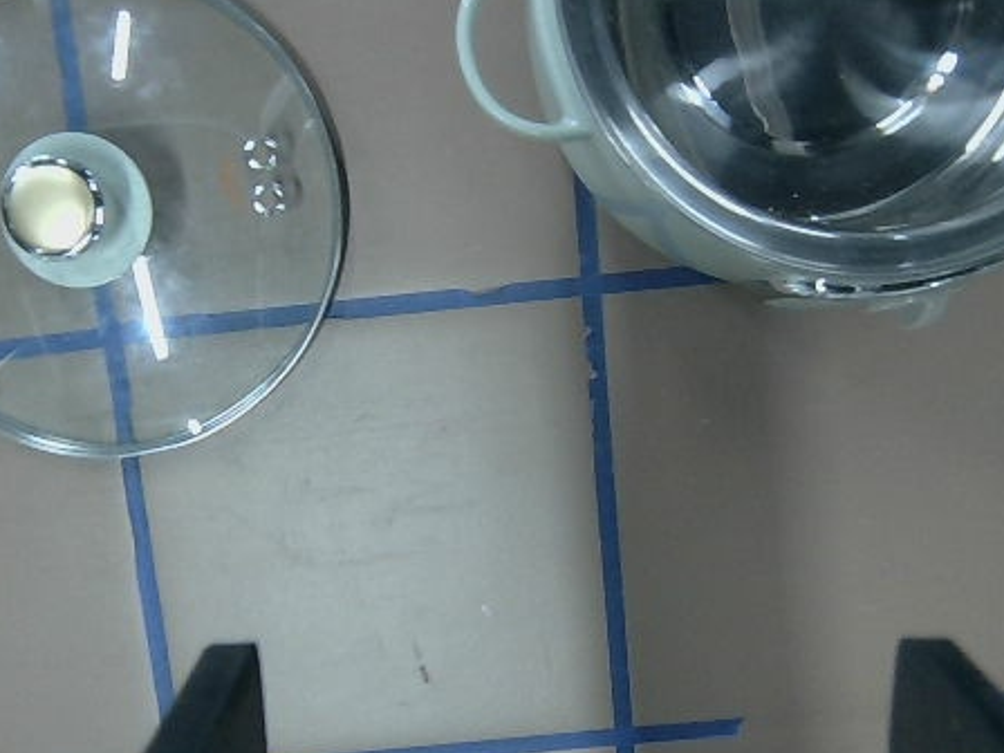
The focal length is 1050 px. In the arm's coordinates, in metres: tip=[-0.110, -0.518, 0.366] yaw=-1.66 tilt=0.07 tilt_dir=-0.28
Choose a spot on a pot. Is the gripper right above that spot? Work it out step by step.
Pot: at (832, 88)
Where the gripper would land: (530, 395)
Gap right in the image ≈ 0.131 m
Gap up in the image ≈ 0.137 m
Image right, in the arm's axes = (cos(yaw), sin(yaw)) = (cos(-1.66), sin(-1.66)) = (-0.089, -0.996)
Image up, in the arm's axes = (-sin(yaw), cos(yaw)) = (0.996, -0.089)
Move = gap right × image right + gap up × image up = 0.131 × (-0.089, -0.996) + 0.137 × (0.996, -0.089) = (0.125, -0.143) m
Target = tip + move = (-0.110, -0.518) + (0.125, -0.143) = (0.015, -0.661) m
Length of the move = √(0.125² + (-0.143)²) = 0.190 m
Lined up (within 0.02 m)? 0.190 ≥ 0.02, so no
